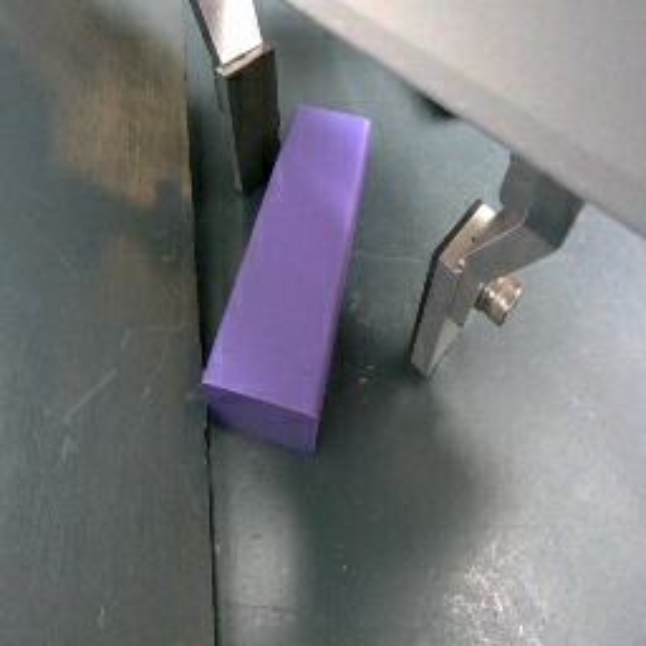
the smooth purple rectangular block seen at (x=266, y=374) grip opening - 3.1 centimetres
